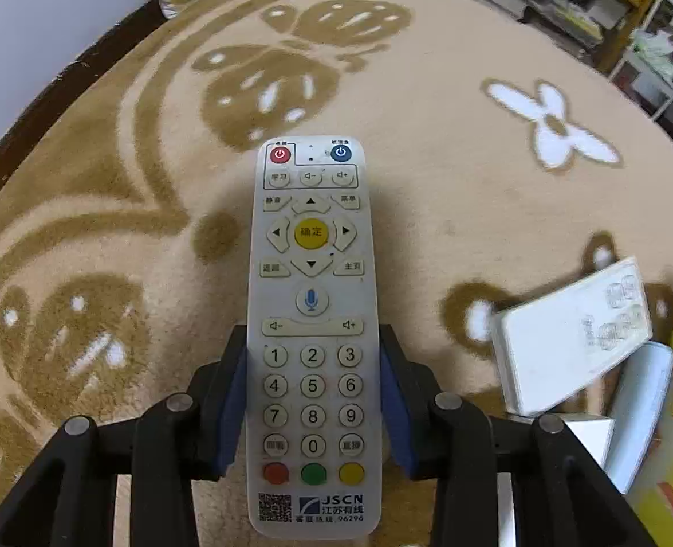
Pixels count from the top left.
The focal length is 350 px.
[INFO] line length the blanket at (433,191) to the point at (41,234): 8.8 inches
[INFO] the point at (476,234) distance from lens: 6.3 inches
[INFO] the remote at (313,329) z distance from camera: 4.3 inches
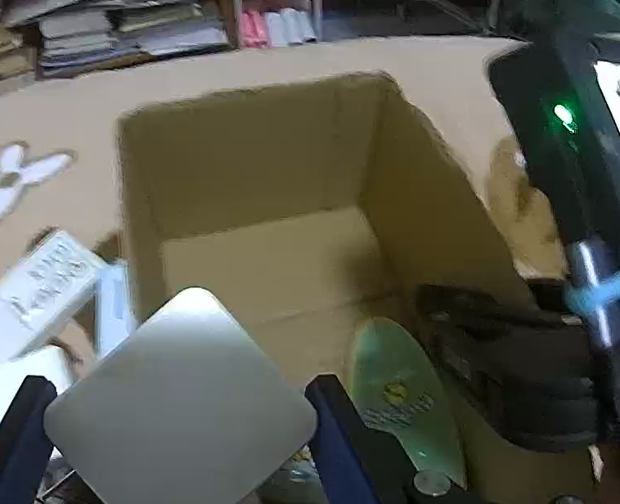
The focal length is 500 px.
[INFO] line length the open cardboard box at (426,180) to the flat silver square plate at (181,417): 7.1 inches
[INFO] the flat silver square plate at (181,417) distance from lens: 4.0 inches
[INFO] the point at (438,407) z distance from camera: 10.1 inches
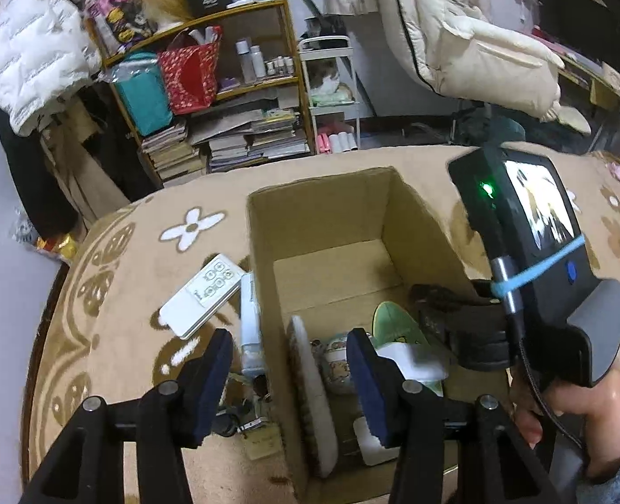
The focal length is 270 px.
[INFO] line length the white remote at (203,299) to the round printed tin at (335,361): 6.4 inches
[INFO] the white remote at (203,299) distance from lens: 11.3 inches
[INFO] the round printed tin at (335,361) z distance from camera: 8.7 inches
